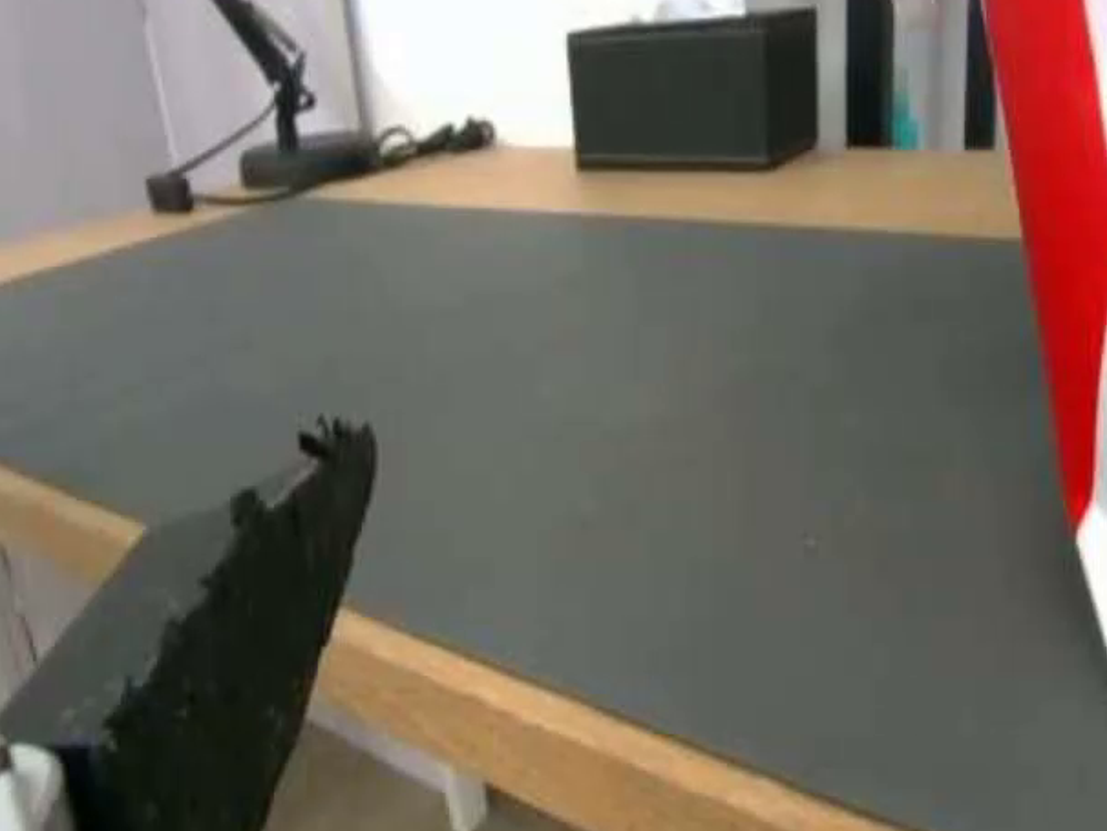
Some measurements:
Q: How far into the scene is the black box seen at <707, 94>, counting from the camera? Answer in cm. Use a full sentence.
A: In camera coordinates, the black box seen at <707, 94> has a depth of 77.7 cm.
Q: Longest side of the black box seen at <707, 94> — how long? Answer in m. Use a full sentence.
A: At full length, the black box seen at <707, 94> measures close to 0.228 m.
